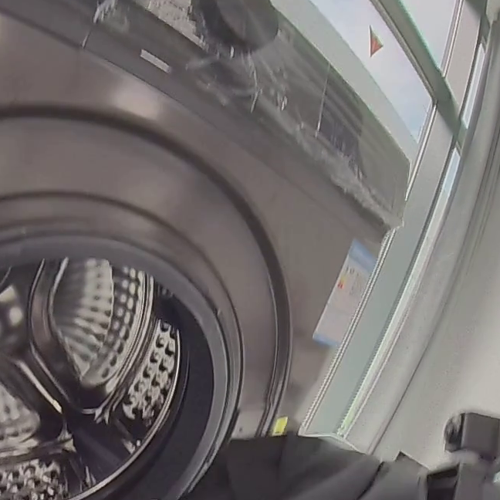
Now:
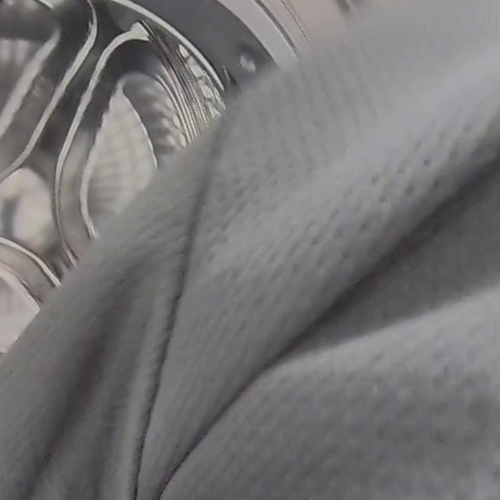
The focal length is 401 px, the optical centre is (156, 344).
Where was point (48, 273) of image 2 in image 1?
[20, 365]
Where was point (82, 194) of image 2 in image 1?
[48, 312]
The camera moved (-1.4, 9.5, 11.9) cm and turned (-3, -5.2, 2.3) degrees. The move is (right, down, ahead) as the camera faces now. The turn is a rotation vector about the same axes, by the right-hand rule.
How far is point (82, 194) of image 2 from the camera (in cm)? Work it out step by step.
In image 1: (48, 312)
Lens distortion: too large to triangulate
Depth by eye ≈ 44.5 cm
